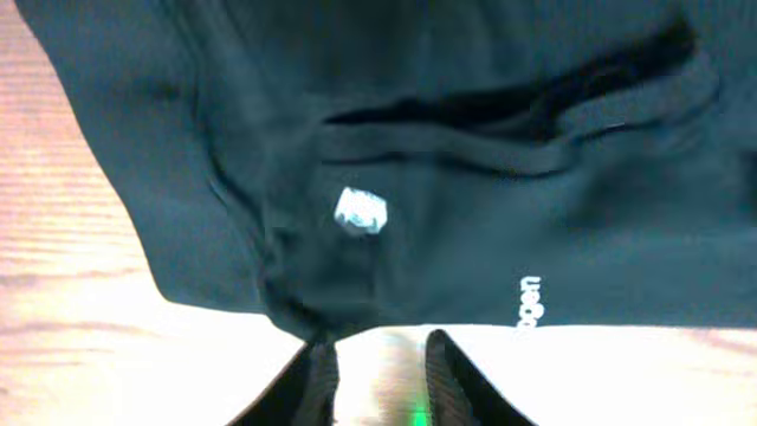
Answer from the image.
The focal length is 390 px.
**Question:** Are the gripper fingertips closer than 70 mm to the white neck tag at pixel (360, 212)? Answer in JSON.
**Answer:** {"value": false}

